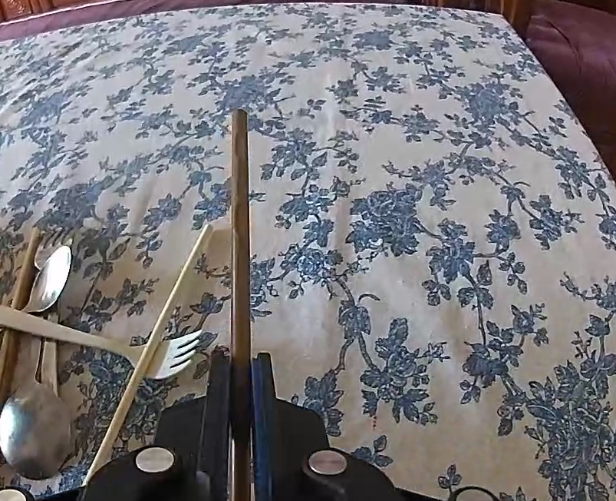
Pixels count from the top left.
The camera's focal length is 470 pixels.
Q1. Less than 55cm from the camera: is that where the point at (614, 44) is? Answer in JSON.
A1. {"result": false}

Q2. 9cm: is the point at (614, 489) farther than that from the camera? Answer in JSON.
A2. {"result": true}

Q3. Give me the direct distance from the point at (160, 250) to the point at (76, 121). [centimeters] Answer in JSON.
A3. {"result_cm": 22.6}

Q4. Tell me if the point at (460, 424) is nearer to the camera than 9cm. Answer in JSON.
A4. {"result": false}

